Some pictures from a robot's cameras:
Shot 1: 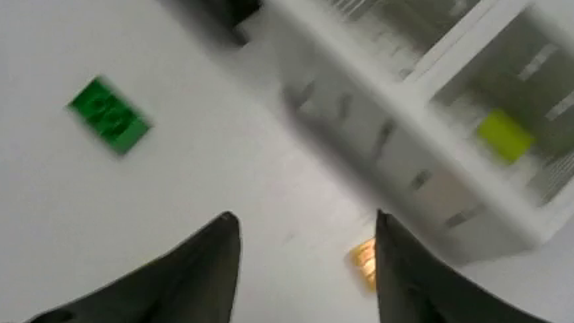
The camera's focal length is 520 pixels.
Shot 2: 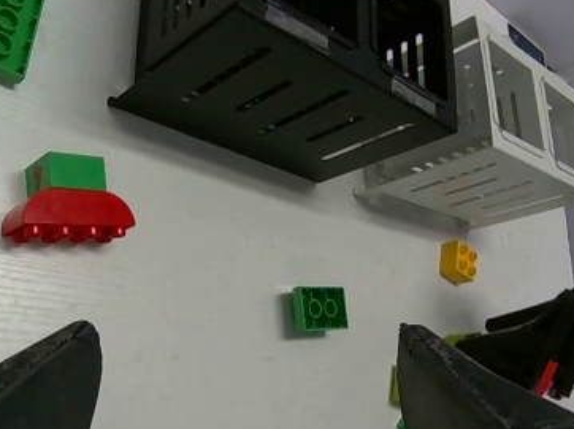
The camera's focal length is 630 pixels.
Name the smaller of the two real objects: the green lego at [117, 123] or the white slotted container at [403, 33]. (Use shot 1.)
the green lego
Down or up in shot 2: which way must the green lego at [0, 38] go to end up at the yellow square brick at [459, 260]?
down
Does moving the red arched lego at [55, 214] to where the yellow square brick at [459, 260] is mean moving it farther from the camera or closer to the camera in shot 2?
farther
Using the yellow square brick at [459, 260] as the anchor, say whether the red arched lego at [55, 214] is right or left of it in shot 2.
left
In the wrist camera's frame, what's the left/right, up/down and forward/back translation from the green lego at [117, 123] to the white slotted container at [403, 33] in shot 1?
right 20.2 cm, up 6.4 cm, forward 0.8 cm
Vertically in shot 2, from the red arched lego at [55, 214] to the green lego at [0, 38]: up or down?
up
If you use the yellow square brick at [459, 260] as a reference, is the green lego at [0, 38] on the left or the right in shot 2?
left
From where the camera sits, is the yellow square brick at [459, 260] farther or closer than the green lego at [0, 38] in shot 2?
farther
